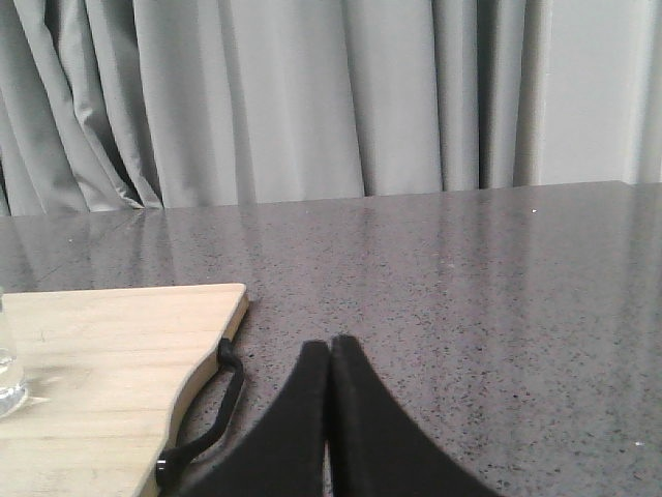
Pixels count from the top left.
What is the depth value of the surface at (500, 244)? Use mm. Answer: 499 mm.
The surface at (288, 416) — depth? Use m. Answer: 0.081 m.
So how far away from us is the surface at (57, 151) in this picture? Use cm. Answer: 72.7 cm.
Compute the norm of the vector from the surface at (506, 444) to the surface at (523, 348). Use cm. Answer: 9.2 cm.
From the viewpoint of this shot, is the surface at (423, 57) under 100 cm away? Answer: Yes.
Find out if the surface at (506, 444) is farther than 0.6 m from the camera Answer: No.
